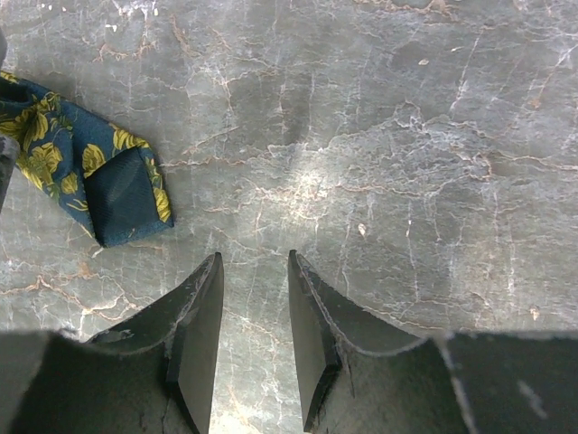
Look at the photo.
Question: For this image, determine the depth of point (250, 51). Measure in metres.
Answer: Approximately 0.194 m.

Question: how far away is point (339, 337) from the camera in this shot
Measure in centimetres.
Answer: Estimated at 7.3 cm.

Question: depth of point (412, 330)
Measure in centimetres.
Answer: I'd estimate 17.3 cm.

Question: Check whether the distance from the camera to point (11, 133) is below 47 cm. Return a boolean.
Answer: true

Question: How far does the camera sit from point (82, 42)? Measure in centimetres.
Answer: It's about 23.4 cm away.

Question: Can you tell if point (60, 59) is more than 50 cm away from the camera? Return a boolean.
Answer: false

